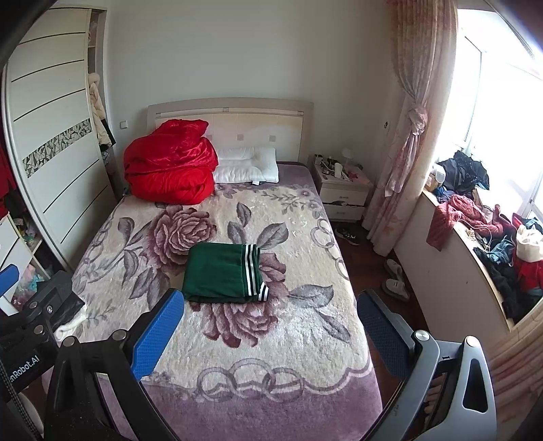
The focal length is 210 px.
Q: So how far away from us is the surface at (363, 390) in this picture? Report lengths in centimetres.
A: 65 centimeters
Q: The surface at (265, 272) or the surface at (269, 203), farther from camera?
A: the surface at (269, 203)
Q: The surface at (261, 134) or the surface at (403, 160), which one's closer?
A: the surface at (403, 160)
